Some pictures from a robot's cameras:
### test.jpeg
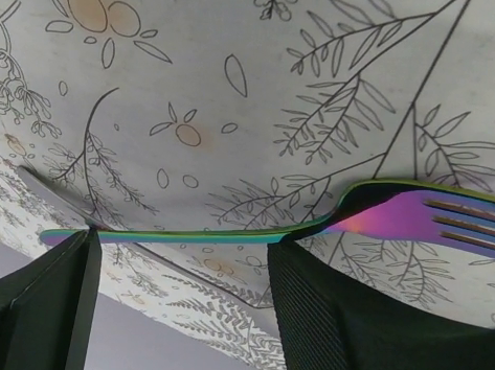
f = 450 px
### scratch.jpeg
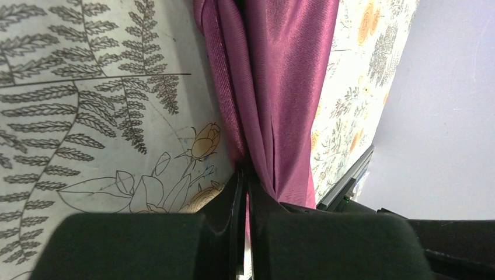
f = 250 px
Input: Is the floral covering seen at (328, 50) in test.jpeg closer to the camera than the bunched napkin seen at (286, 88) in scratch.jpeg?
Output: yes
